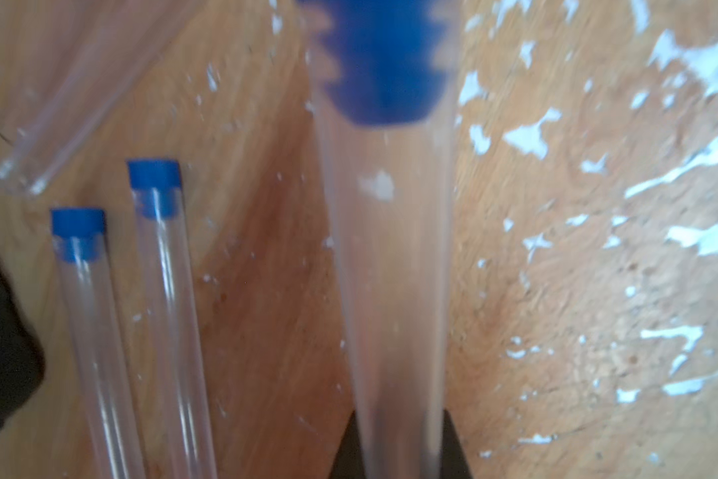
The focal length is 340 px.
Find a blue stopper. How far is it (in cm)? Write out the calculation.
Position in the image: (76, 226)
Edge pixels: (77, 207), (80, 259)
Size in pixels = sqrt((80 - 77)^2 + (259 - 207)^2) = 52 px
Real size: about 2.0 cm
Depth = focal length * real size / size in pixels = 340 * 2.0 / 52 = 13.1 cm
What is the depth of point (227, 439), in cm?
14.1
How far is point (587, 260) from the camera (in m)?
0.10
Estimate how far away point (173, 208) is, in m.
0.13
